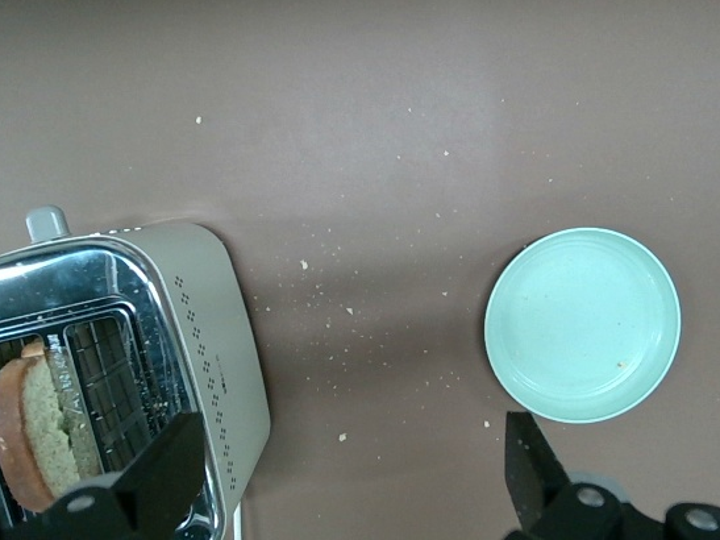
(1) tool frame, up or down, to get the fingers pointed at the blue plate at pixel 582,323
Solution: down
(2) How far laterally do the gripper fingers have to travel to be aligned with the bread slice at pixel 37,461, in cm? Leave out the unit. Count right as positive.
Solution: -20.2
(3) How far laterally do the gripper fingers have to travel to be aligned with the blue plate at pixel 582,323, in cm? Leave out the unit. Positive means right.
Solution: +21.0
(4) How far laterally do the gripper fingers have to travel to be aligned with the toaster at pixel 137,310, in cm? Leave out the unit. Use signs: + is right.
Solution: -15.5
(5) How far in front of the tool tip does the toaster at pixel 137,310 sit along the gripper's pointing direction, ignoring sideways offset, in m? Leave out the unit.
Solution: 0.170
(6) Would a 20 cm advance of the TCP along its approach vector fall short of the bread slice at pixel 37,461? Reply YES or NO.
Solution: NO
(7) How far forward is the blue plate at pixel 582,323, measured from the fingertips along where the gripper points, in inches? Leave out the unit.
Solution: 14.0
